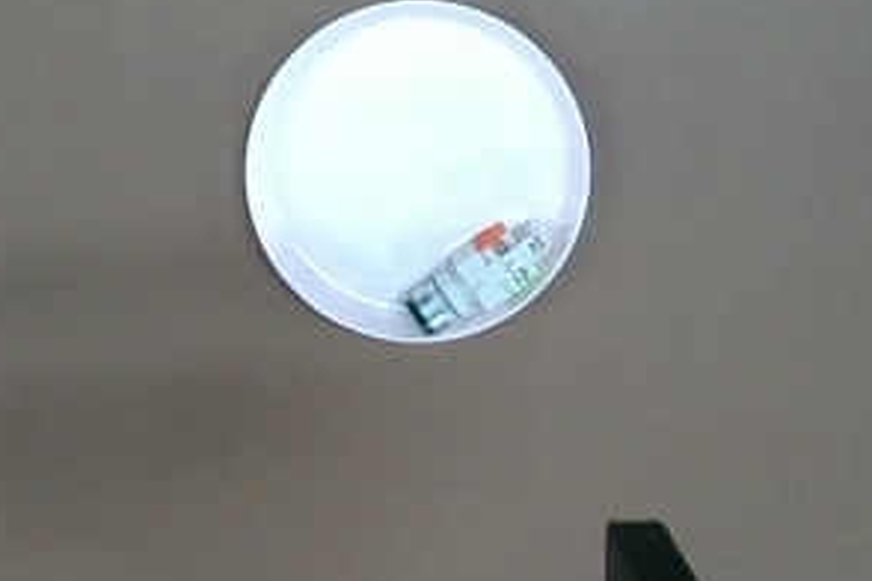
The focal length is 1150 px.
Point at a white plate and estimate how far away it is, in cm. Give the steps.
Position in the image: (419, 125)
Endpoints: (247, 171), (588, 171)
Size in the image = 588 - 247 = 341 px
Real size: about 18.4 cm
Depth = focal length * real size / size in the image = 1150 * 18.4 / 341 = 62.1 cm
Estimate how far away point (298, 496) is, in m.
0.65
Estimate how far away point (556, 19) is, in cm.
62.7
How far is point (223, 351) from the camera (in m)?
0.64
